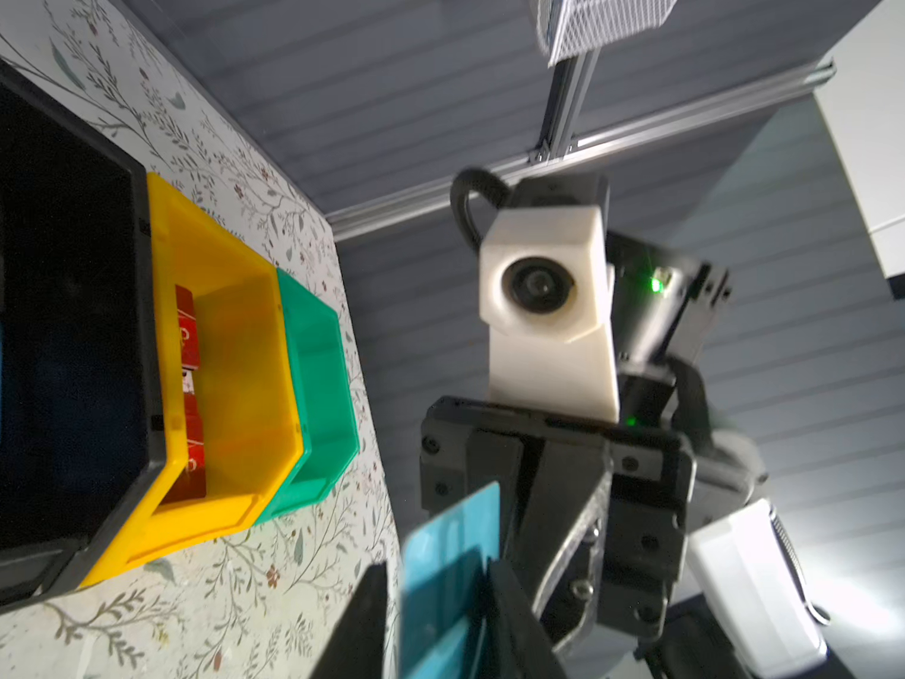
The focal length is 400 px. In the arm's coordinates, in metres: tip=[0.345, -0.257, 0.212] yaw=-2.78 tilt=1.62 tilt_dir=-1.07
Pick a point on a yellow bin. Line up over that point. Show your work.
Yellow bin: at (245, 392)
Where the gripper would land: left of the picture
Offset right in the picture ~ -0.005 m (as if seen from straight overhead; perspective puts the point's pixel right of the landing spot)
Offset up in the picture ~ 0.192 m
Picture right, in the arm's axes = (cos(yaw), sin(yaw)) = (cos(-2.78), sin(-2.78)) = (-0.935, -0.354)
Picture up, in the arm's axes = (-sin(yaw), cos(yaw)) = (0.354, -0.935)
Move = offset right * picture right + offset up * picture up = -0.005 * (-0.935, -0.354) + 0.192 * (0.354, -0.935) = (0.073, -0.178) m
Target = tip + move = (0.345, -0.257) + (0.073, -0.178) = (0.418, -0.435) m
Length of the move = sqrt(0.073**2 + (-0.178)**2) = 0.192 m
Already lined up (within 0.02 m)? 0.192 >= 0.02, so no
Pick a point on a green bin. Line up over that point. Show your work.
Green bin: at (316, 354)
Where the gripper would land: left of the picture
Offset right in the picture ~ 0.012 m
Offset up in the picture ~ 0.313 m
Picture right, in the arm's axes = (cos(yaw), sin(yaw)) = (cos(-2.78), sin(-2.78)) = (-0.935, -0.354)
Picture up, in the arm's axes = (-sin(yaw), cos(yaw)) = (0.354, -0.935)
Move = offset right * picture right + offset up * picture up = 0.012 * (-0.935, -0.354) + 0.313 * (0.354, -0.935) = (0.100, -0.297) m
Target = tip + move = (0.345, -0.257) + (0.100, -0.297) = (0.445, -0.554) m
Length of the move = sqrt(0.100**2 + (-0.297)**2) = 0.313 m
Already lined up (within 0.02 m)? 0.313 >= 0.02, so no
